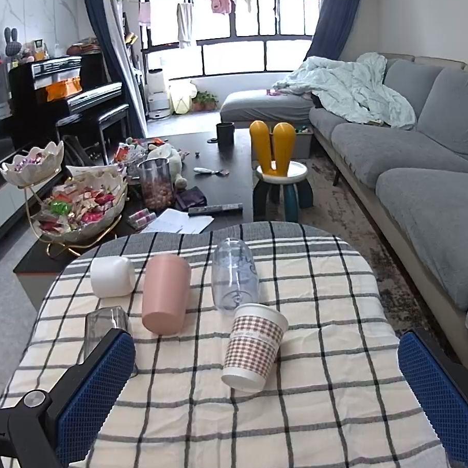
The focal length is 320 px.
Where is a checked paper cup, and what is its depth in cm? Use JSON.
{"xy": [260, 326], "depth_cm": 36.7}
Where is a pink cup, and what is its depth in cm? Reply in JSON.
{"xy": [163, 300], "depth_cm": 41.1}
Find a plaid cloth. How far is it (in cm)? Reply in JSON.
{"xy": [332, 461], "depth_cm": 27.4}
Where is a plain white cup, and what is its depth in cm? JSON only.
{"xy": [111, 272], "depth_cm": 46.2}
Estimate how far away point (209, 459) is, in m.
0.280
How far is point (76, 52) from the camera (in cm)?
244.1
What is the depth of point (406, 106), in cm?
186.1
